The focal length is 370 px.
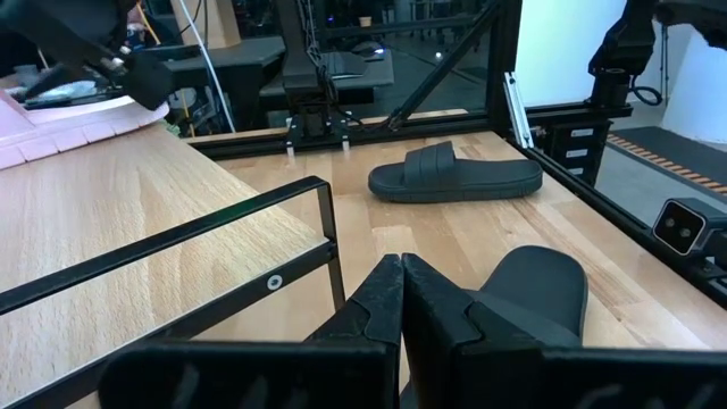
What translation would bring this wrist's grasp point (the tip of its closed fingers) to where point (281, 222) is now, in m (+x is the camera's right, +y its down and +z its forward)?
(-0.057, -0.012, 0.094)

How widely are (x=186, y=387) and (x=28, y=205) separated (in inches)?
12.25

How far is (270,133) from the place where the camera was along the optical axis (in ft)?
2.60

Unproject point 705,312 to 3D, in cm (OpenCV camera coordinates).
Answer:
(28.6, 8.8, 30.7)

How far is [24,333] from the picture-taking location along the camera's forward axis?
145 millimetres

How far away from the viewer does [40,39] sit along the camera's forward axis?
0.29 m

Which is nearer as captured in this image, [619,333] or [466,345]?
[466,345]

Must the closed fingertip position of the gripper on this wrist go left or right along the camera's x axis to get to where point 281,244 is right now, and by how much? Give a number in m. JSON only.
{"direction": "left", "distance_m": 0.053}

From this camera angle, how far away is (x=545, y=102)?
0.79 metres

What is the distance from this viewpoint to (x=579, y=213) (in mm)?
456

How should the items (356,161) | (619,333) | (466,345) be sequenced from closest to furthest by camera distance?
(466,345) → (619,333) → (356,161)

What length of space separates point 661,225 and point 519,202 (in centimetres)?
15.5

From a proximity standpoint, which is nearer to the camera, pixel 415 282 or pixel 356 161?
pixel 415 282

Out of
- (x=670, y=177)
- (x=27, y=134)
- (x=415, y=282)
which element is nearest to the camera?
(x=415, y=282)

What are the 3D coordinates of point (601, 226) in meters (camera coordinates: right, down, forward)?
(0.275, 0.021, 0.427)

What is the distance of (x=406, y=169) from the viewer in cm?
49.6

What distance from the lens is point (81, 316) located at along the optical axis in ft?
0.49

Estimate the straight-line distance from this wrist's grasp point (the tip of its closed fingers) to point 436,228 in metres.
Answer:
0.35

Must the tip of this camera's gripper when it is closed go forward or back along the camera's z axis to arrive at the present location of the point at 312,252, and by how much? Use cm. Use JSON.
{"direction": "forward", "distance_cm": 6.9}

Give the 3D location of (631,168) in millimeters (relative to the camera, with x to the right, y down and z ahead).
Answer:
(1901, -287, 2620)

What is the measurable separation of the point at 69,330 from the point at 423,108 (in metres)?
0.77

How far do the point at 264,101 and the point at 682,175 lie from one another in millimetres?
2820

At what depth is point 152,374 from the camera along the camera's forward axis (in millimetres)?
35

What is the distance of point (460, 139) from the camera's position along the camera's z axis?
723 mm

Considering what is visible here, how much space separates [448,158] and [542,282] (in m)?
0.22

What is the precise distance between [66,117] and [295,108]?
1.323ft

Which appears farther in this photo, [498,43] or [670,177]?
[670,177]
